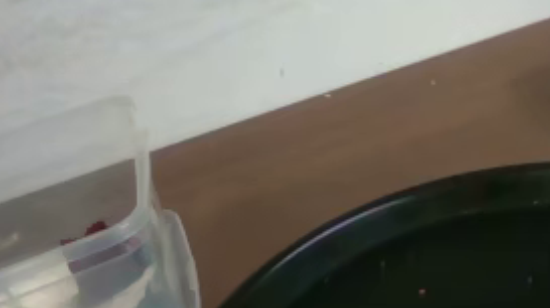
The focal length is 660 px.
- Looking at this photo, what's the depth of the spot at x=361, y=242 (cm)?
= 39.6
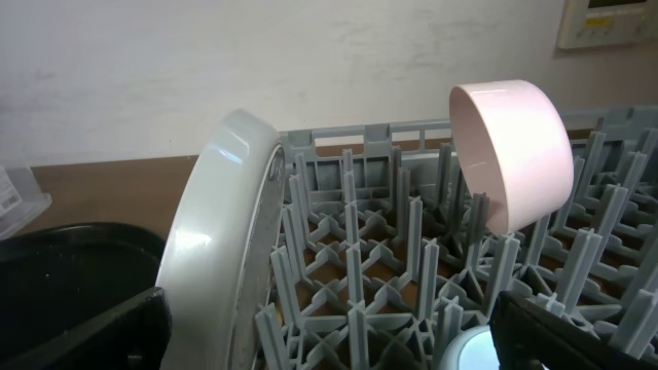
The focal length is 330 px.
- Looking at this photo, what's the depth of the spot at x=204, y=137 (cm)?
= 64.3
